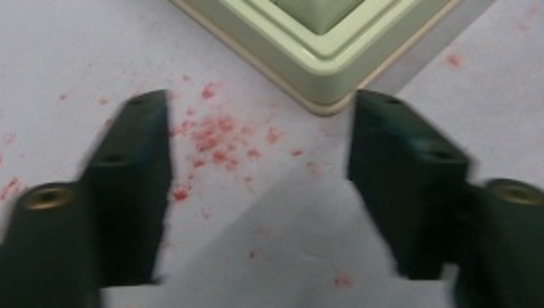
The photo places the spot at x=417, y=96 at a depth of 5.2 in.
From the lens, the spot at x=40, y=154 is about 5.6 in away.
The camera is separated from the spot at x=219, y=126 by 5.4 in.
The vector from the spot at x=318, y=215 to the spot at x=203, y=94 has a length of 2.2 in.
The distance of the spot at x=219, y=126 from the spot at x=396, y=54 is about 2.3 in.
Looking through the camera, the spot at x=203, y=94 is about 5.6 in away.
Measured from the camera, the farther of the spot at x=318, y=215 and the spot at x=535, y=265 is the spot at x=318, y=215.
